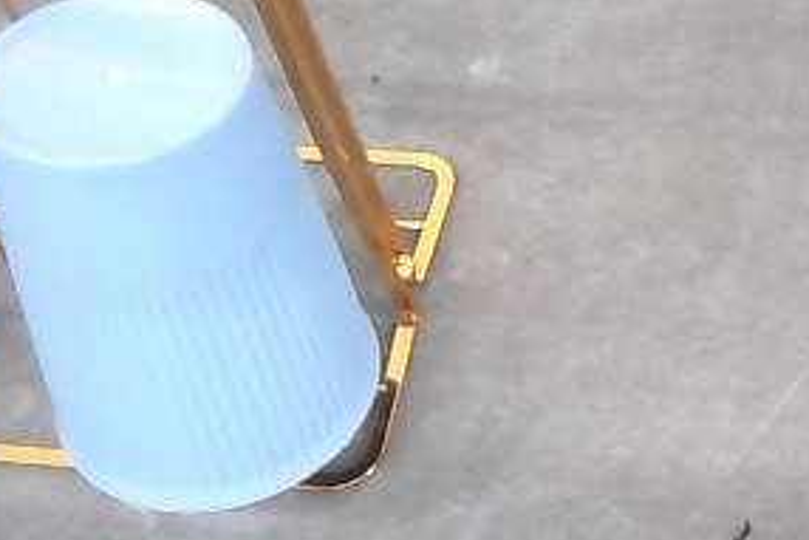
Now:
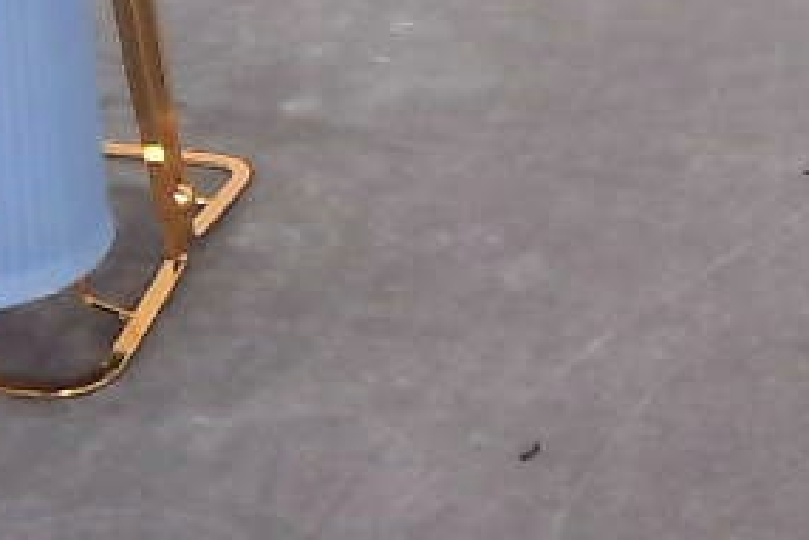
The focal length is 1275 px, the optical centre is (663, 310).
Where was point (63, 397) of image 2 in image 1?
[342, 490]
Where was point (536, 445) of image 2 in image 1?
[746, 524]
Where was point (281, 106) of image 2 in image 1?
[468, 67]
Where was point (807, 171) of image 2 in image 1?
out of view
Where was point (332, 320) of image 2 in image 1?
[552, 375]
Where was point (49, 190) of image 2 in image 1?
[309, 393]
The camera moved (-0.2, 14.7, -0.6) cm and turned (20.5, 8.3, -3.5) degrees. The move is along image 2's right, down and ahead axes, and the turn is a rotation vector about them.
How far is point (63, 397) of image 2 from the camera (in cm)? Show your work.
Same point in image 1: (342, 490)
Lens distortion: small
Without the rotation = (342, 490) rotated by (-20.5, -8.3, 3.5) degrees = (50, 997)
Shift in y = 997 - 397 = 600 px
Pixels from centre = 997 - 310 = 687 px
Depth = (focal length · move down - pixels from centre · move ahead) / shift = (1275 · 14.7 - 687 · (-0.6)) / 600 = (18742.5 - (-412.2)) / 600 = 19154.7 / 600 = 31.9 cm
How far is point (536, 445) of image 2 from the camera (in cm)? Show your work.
Same point in image 1: (746, 524)
Lens distortion: small
Without the rotation = (746, 524) rotated by (-20.5, -8.3, 3.5) degrees = (527, 1048)
Shift in y = 1048 - 445 = 603 px
Pixels from centre = 1048 - 310 = 738 px
Depth = (focal length · move down - pixels from centre · move ahead) / shift = (1275 · 14.7 - 738 · (-0.6)) / 603 = (18742.5 - (-442.8)) / 603 = 19185.3 / 603 = 31.8 cm
